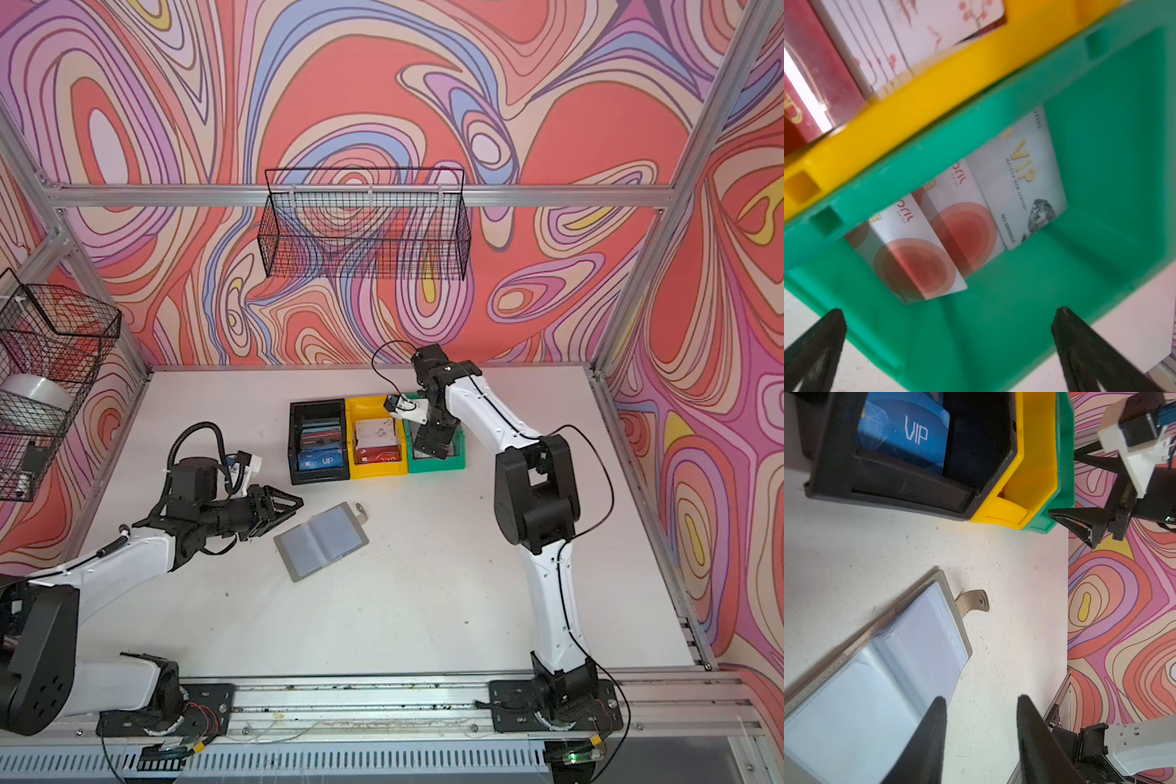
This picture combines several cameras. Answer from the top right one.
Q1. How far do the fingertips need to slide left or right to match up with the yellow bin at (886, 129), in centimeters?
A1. 1.5 cm left

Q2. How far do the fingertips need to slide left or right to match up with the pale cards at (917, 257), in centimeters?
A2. 1.9 cm left

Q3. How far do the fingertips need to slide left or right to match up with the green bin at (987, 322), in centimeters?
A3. 2.4 cm right

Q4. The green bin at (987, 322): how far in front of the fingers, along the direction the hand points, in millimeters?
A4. 24 mm

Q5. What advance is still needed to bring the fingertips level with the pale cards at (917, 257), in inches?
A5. 1.8 in

